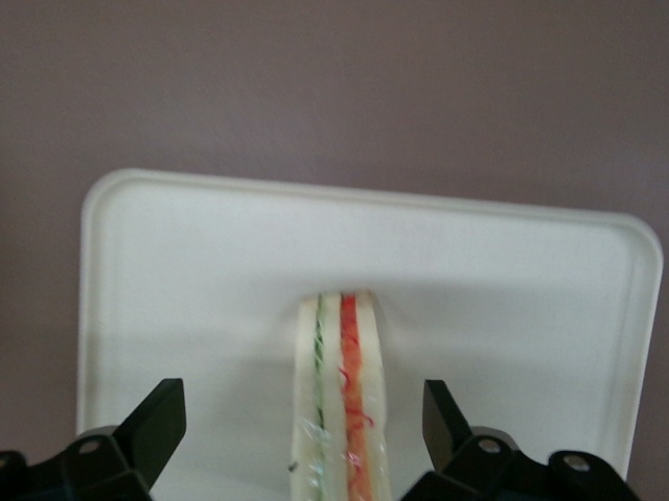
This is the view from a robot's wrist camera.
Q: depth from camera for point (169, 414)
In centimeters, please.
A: Around 13.6 cm.
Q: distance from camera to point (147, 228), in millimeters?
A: 270 mm, roughly.
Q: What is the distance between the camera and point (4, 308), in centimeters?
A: Depth: 27.7 cm.
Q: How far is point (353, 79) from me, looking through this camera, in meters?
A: Estimated at 0.262 m.
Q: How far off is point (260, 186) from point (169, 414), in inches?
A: Roughly 6.5 in.
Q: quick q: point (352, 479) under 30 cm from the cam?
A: yes
